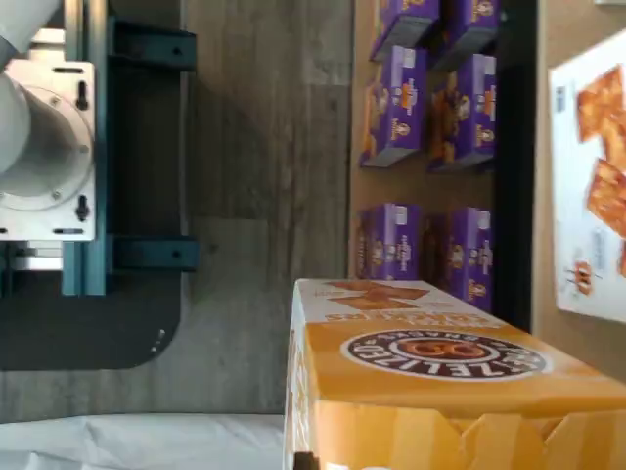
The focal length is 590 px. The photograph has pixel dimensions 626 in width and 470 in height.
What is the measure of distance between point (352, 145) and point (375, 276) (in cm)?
26.9

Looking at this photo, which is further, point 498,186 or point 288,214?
point 288,214

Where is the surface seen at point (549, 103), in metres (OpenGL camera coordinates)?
(0.136, 0.085, -0.355)

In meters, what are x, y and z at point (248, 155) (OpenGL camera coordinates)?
(-0.131, 0.163, -1.061)

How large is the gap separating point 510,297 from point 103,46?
50.3 centimetres

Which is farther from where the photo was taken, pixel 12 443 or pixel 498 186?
pixel 12 443

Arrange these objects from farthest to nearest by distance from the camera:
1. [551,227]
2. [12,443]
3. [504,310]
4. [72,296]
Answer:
[12,443] → [72,296] → [504,310] → [551,227]

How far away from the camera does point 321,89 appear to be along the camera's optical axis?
108.1cm

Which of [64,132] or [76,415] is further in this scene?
[76,415]

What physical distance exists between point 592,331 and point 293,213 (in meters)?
0.753

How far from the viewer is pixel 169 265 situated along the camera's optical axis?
2.251ft

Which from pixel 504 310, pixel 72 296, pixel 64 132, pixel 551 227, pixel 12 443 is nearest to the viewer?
pixel 551 227

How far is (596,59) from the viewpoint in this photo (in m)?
0.309

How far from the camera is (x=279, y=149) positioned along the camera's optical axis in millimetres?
1069

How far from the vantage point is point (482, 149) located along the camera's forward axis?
831 mm

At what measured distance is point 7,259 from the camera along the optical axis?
2.193 feet

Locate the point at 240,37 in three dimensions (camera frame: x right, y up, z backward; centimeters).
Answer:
(-14.6, 37.3, -106.4)

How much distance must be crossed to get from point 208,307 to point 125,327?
1.131ft

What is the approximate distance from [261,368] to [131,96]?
54.3cm

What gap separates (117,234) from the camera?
0.696 m

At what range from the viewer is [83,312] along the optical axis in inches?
27.51

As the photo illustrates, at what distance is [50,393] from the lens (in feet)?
3.319

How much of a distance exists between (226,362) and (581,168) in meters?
0.830
